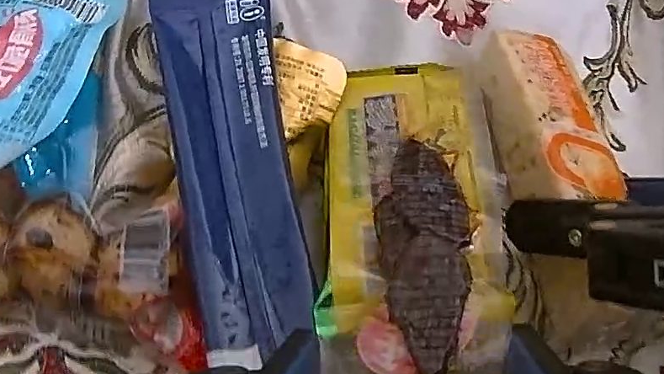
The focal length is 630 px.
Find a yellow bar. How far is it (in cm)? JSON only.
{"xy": [399, 129], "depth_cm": 21.2}
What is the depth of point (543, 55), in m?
0.25
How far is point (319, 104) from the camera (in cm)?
21.3
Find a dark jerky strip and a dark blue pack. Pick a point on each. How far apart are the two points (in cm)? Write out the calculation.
Dark jerky strip: pixel (424, 248), depth ≈ 16.7 cm
Dark blue pack: pixel (231, 154), depth ≈ 18.6 cm
Difference in the image plane ≈ 6.5 cm
Depth difference = 18.6 − 16.7 = 1.9 cm
Straight-line distance = √(difference in the image plane² + depth difference²) = √(6.5² + 1.9²) = 6.8 cm
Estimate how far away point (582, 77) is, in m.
0.29
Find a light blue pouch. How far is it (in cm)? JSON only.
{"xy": [12, 78], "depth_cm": 16.8}
